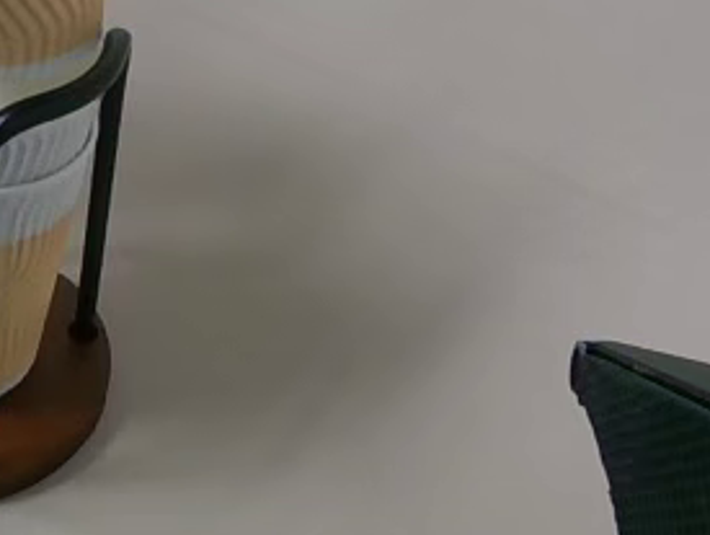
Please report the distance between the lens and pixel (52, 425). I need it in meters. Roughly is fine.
0.29 m
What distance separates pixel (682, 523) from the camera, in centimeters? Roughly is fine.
9 cm
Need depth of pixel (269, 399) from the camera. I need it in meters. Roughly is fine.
0.32 m
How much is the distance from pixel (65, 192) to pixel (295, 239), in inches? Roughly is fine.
5 in
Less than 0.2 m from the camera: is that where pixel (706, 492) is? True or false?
true
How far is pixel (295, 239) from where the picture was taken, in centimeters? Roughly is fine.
38 cm
